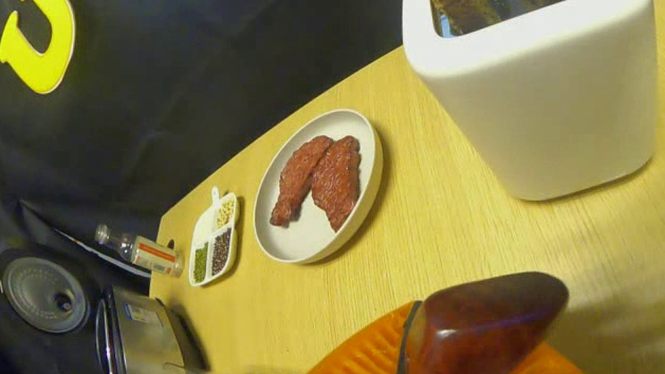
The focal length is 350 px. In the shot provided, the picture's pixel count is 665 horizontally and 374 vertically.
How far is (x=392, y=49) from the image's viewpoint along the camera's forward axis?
521 millimetres

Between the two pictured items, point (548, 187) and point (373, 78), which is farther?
point (373, 78)

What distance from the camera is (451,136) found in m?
0.303

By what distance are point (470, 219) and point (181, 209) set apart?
754mm

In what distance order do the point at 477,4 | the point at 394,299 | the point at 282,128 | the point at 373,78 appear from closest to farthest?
the point at 477,4 → the point at 394,299 → the point at 373,78 → the point at 282,128

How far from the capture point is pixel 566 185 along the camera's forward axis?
176 mm

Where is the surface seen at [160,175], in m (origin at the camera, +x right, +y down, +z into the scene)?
(-0.457, -0.023, 0.797)

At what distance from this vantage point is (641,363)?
4.19 inches

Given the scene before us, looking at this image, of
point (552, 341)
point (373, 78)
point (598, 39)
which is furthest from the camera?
point (373, 78)

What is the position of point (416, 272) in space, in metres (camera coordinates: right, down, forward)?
(0.065, 0.079, 0.263)

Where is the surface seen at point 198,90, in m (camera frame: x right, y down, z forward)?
(-0.274, -0.198, 0.599)

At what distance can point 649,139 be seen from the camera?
129 mm

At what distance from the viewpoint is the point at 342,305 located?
0.305 m

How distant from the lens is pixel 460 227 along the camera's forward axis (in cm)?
25.1

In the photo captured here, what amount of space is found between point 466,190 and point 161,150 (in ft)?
2.307

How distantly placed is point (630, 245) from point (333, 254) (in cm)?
27.0

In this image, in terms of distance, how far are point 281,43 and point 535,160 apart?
0.490 metres

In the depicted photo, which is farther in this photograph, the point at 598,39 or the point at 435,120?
the point at 435,120

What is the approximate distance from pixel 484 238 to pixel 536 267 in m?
0.050

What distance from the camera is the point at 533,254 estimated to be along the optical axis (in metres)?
0.196

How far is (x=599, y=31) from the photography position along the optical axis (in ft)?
0.266

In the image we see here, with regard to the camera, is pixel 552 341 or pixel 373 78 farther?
pixel 373 78

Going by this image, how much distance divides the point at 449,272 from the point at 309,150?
0.262 m
